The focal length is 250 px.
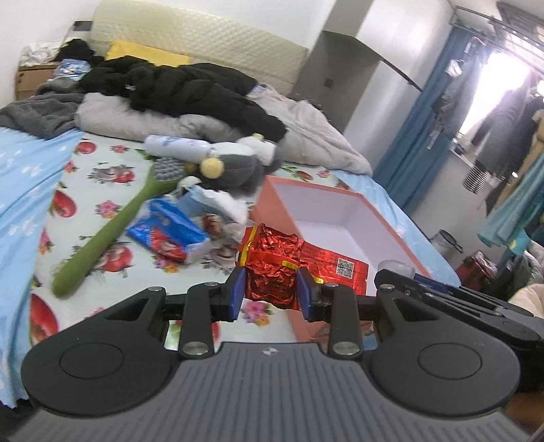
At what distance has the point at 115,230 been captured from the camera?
1.322ft

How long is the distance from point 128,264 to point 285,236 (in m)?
0.338

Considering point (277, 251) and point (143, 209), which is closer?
point (277, 251)

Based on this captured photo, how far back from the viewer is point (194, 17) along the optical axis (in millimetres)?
1458

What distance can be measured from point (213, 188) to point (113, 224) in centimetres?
27.5

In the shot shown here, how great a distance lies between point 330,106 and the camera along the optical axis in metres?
2.324

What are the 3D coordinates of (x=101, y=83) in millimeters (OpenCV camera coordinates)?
(-669, -512, 739)

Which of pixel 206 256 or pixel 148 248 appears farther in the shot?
pixel 206 256

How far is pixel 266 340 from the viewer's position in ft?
1.226

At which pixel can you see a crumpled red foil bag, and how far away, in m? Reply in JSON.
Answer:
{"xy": [272, 269], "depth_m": 0.157}

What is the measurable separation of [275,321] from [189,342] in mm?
381

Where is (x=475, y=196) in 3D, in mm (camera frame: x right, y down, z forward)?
(1942, -160, 1839)

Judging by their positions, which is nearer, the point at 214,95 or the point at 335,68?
the point at 214,95

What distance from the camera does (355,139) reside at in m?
2.290

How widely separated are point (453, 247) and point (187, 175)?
92.89 inches

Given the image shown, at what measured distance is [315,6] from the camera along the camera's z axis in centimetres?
171.3

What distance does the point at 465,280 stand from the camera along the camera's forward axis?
1.440 m

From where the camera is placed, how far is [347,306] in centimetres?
8.5
